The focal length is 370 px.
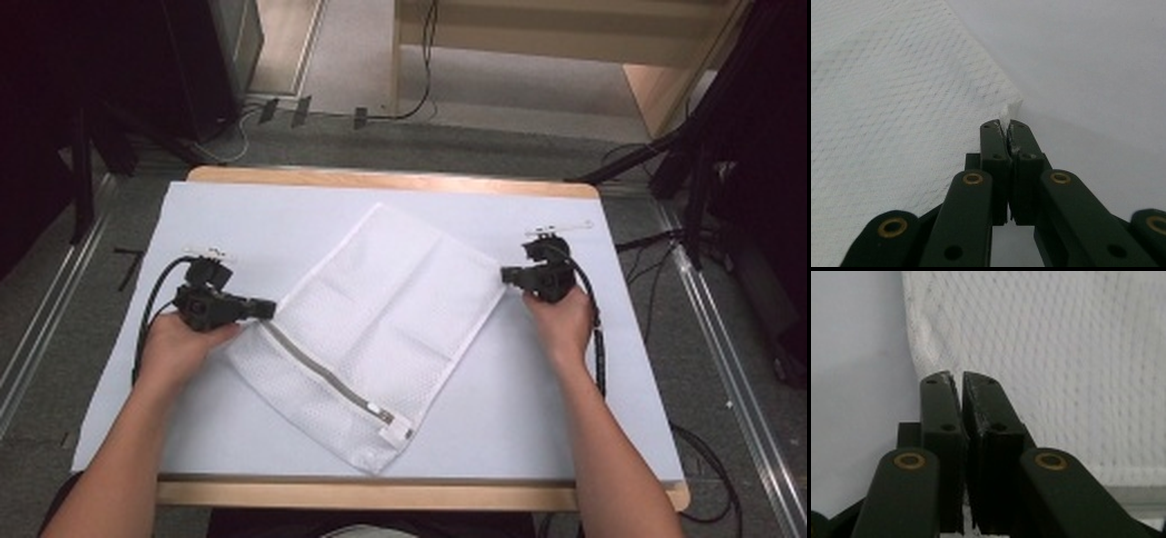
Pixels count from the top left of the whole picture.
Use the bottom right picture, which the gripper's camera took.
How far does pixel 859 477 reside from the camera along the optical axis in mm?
112

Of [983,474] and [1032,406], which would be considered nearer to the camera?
[983,474]

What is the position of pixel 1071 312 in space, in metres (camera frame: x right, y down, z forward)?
(0.041, -0.047, 0.198)

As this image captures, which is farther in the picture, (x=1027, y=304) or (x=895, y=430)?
(x=1027, y=304)

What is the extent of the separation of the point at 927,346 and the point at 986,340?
38 millimetres

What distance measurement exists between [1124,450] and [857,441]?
0.13 m

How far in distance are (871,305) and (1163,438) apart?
0.16 metres

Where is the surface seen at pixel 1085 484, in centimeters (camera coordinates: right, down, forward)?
(1.8, 1.5, 7.4)

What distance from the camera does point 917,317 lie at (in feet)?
0.44

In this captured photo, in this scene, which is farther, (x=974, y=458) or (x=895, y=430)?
(x=895, y=430)

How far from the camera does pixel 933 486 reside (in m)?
0.07

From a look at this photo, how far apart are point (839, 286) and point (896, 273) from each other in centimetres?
2.5

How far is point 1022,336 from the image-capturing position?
0.576 ft

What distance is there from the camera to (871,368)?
12.7 centimetres

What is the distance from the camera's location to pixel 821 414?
0.11 metres

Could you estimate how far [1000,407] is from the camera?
9.2 centimetres

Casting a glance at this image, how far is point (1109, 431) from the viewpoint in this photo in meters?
0.19
